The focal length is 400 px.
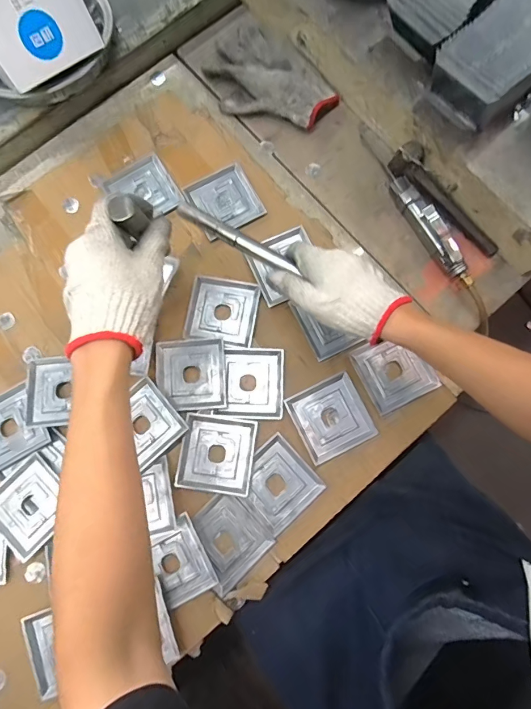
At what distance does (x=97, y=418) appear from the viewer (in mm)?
311

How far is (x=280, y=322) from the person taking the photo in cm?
52.9

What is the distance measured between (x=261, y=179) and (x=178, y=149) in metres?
0.129

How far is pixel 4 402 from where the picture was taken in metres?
0.515

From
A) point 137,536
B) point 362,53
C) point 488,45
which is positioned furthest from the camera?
point 362,53

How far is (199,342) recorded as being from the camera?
525 mm

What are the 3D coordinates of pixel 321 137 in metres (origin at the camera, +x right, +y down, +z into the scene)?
(0.083, -0.319, 0.592)

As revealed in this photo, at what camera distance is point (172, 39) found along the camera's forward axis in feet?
2.015

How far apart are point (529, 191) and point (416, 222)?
0.132 m

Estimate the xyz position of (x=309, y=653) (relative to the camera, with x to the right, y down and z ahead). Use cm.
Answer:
(5.0, 34.0, 46.0)

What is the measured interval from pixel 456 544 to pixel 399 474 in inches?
3.99

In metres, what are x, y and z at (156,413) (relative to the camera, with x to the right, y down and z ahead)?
(-0.136, 0.074, 0.503)

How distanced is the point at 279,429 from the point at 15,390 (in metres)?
0.345

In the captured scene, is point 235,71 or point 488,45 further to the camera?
point 235,71

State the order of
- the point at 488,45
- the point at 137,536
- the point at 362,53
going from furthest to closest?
the point at 362,53 > the point at 488,45 > the point at 137,536

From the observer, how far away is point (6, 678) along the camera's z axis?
463 mm

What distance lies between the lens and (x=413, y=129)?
53.1cm

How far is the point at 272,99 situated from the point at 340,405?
45.1 centimetres

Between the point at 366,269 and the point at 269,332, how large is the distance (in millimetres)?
156

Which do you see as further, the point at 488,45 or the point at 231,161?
the point at 231,161

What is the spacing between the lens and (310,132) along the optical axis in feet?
1.934

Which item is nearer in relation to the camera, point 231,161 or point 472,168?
point 472,168

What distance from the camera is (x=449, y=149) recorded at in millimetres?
508
